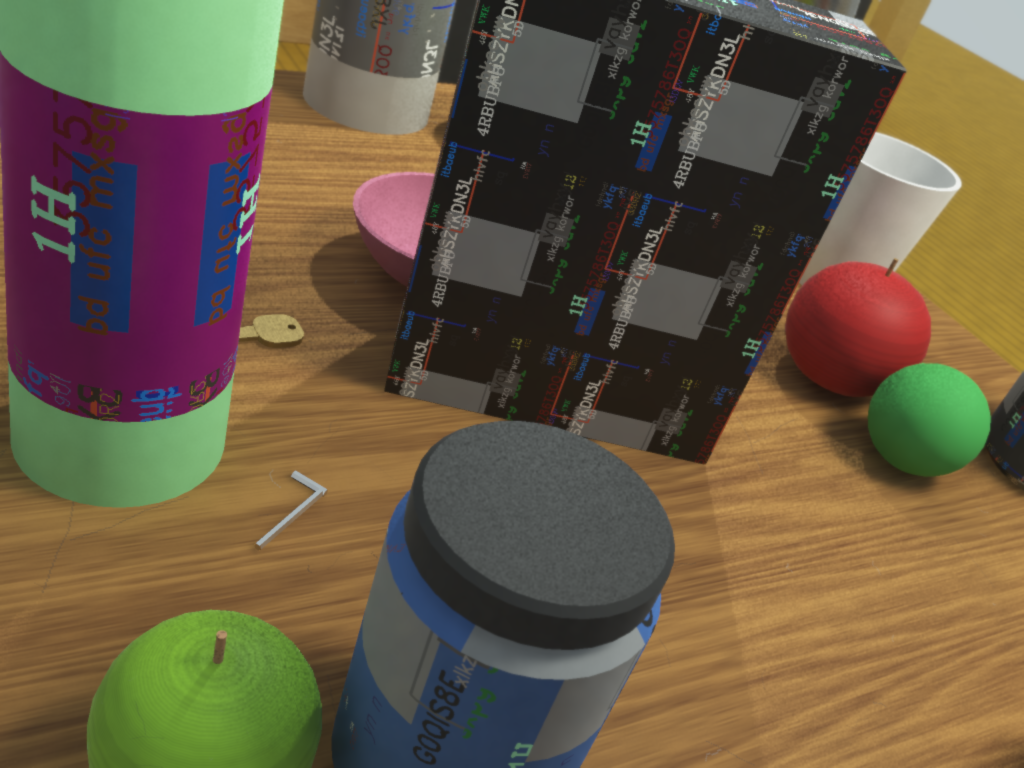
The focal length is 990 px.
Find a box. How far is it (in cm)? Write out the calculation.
Location: (631, 208)
Endpoints: (438, 159), (814, 250)
Size in the image = √((814 - 438)² + (250 - 159)²) = 387 px
Actual size ≈ 15.4 cm
Depth = focal length × actual size / size in the image = 990 × 15.4 / 387 = 39.4 cm
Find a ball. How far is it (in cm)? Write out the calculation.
Location: (929, 419)
Endpoints: (929, 363), (929, 476)
Size in the image = 476 - 363 = 113 px
Actual size ≈ 5.5 cm
Depth = focal length × actual size / size in the image = 990 × 5.5 / 113 = 48.2 cm
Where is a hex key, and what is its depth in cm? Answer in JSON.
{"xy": [297, 511], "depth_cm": 37.0}
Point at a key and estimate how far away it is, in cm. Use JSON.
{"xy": [273, 331], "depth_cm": 45.4}
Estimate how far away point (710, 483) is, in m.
0.46
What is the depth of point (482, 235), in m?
0.40
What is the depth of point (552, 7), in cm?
34.6
